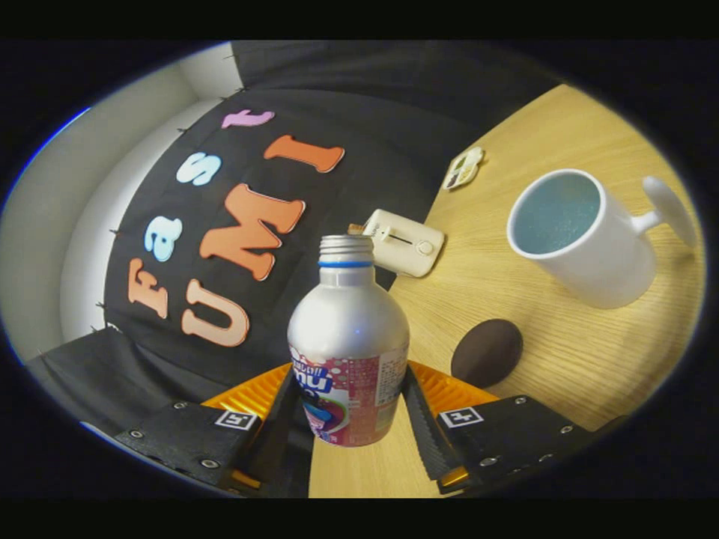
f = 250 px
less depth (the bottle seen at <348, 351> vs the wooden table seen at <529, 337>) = bottle
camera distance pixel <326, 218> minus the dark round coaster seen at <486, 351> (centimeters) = 51
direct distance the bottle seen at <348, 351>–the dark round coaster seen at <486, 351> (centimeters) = 19
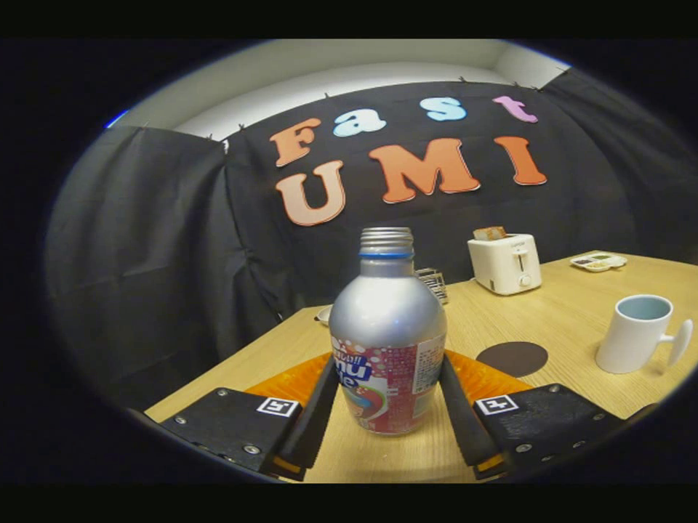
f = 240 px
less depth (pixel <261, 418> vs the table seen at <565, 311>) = pixel <261, 418>
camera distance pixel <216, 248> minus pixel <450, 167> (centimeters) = 18
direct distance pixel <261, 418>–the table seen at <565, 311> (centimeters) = 44
